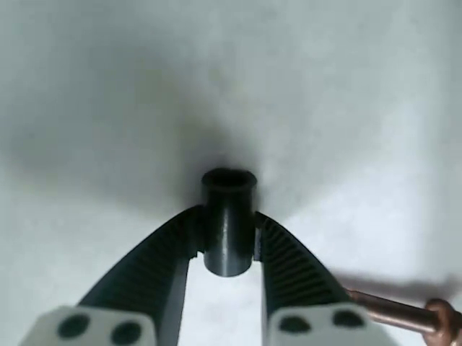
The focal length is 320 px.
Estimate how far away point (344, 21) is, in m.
0.101
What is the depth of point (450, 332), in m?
0.135
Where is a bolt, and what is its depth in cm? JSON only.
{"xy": [396, 311], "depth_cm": 13.3}
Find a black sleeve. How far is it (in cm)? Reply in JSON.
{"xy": [229, 217], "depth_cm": 11.2}
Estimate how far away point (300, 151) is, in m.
0.118
